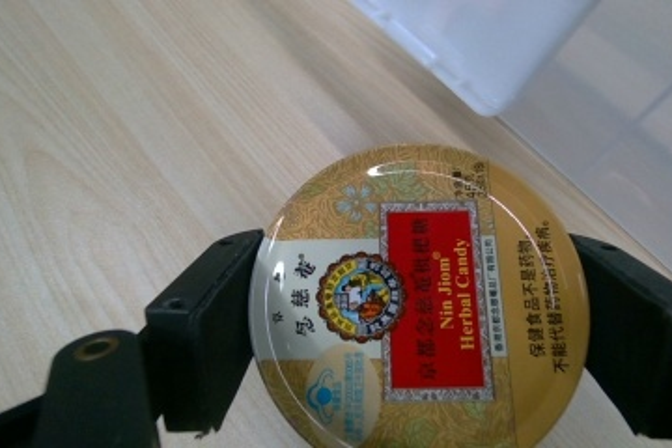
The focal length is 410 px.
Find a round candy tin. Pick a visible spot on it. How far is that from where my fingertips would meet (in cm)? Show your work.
Where the fingertips would meet: pixel (401, 247), depth ≈ 11.2 cm
Round candy tin: pixel (420, 310), depth ≈ 7.6 cm
Forward = object depth - fingertip depth = 7.6 - 11.2 = -3.6 cm
Right of the fingertips ≈ 0.1 cm
Down from the fingertips ≈ 1.0 cm
Straight-line distance = sqrt(forward^2 + right^2 + down^2) = sqrt((-3.6)^2 + 0.1^2 + 1.0^2) = 3.7 cm
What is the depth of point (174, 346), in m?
0.063
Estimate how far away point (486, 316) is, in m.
0.075
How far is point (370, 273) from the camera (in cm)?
7.8
